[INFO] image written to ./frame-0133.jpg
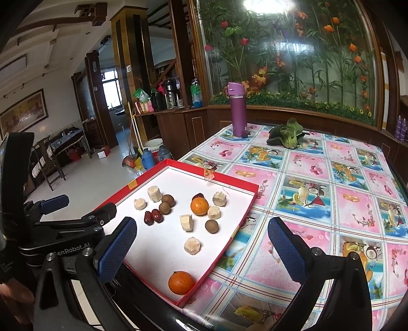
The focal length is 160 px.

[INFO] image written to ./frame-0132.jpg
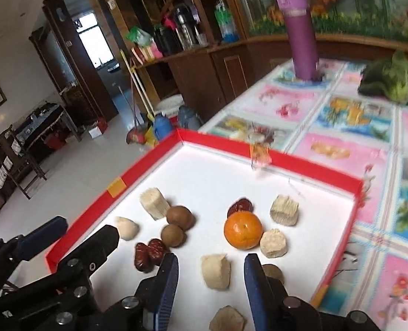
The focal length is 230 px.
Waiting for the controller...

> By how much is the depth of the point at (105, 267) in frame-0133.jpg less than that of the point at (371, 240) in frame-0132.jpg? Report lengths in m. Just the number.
0.093
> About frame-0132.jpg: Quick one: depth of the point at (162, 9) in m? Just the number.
1.670
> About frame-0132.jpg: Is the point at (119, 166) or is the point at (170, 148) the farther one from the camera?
point at (119, 166)
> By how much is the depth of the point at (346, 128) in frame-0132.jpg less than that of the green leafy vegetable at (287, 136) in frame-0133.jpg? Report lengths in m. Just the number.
0.166
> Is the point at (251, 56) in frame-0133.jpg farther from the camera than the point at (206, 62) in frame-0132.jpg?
nope
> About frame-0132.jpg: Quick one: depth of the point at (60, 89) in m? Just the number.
3.776
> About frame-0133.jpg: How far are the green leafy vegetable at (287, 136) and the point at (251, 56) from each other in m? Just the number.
1.096
